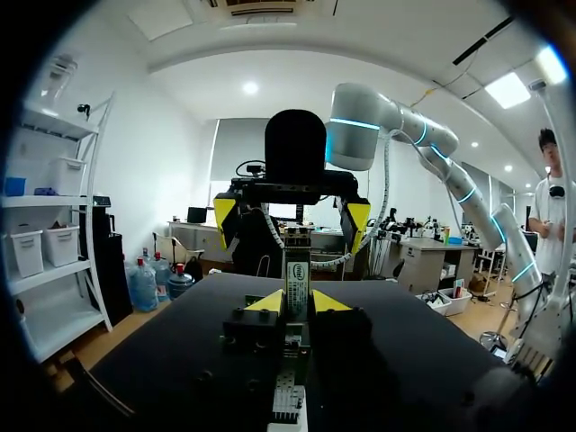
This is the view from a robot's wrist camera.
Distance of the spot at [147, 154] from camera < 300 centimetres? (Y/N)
Y.
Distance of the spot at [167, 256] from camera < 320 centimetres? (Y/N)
Y.
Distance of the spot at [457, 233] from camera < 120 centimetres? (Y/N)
N.
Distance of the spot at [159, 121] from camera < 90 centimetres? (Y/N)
N.
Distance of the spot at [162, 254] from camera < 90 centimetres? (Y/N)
N.
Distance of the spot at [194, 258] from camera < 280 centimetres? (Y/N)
Y.
